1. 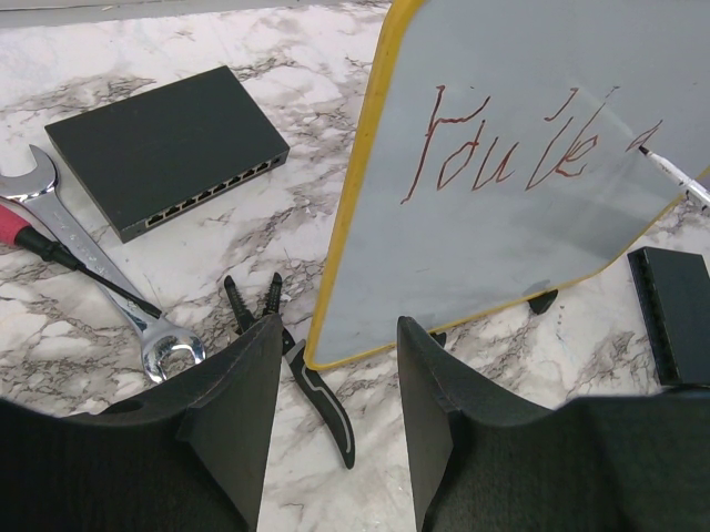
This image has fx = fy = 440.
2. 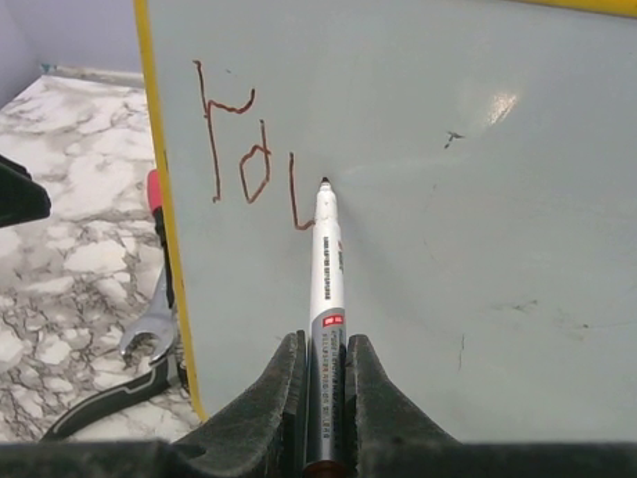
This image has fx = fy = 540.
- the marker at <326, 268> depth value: 16.5 cm
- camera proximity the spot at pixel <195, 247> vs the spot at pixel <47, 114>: the spot at pixel <195, 247>
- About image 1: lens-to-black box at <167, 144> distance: 34.9 cm
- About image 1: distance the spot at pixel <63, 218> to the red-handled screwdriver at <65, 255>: 3.4 cm
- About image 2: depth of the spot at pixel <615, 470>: 3.1 cm
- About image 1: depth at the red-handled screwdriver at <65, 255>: 30.5 cm
